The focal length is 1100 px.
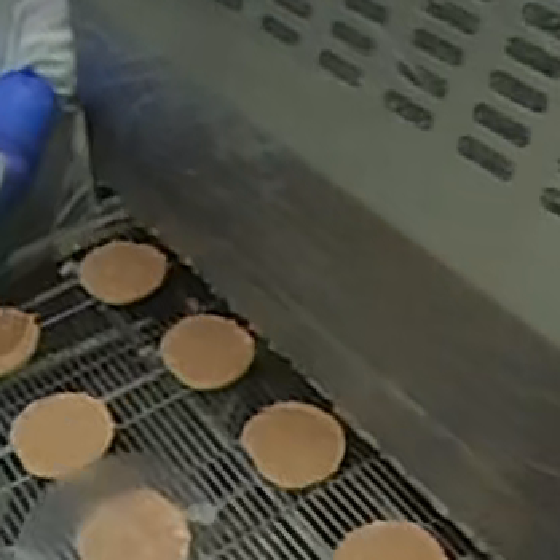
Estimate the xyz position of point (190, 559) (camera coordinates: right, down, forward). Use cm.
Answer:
(-5.5, 17.2, 68.8)

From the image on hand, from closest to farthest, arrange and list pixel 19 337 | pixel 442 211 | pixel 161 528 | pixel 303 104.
pixel 442 211 → pixel 303 104 → pixel 161 528 → pixel 19 337

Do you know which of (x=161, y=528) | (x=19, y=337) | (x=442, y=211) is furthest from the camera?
(x=19, y=337)

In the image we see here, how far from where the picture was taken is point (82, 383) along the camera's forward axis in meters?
0.849

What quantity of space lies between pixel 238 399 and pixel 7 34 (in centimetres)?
37.8

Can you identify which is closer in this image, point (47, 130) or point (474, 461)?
point (474, 461)

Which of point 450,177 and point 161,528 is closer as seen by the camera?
point 450,177

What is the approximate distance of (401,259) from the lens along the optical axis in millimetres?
584

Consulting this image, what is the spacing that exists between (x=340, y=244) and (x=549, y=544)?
0.667 feet

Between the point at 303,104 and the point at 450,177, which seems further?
the point at 303,104

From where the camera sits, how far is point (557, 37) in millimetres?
519

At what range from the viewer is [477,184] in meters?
0.544

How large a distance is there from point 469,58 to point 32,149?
1.518 ft

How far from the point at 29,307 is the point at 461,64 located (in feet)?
1.522

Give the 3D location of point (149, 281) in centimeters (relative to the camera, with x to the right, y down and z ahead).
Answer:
(-10.3, 0.1, 88.0)

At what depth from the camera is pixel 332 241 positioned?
645mm

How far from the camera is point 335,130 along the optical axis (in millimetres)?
609

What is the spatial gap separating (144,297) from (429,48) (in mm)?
375

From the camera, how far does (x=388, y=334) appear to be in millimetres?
634

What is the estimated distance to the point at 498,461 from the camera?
57.8cm

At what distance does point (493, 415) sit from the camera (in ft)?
1.858

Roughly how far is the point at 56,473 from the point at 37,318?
6.28 inches

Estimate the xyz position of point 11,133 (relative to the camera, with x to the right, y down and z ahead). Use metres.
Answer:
(-0.213, -0.117, 0.890)
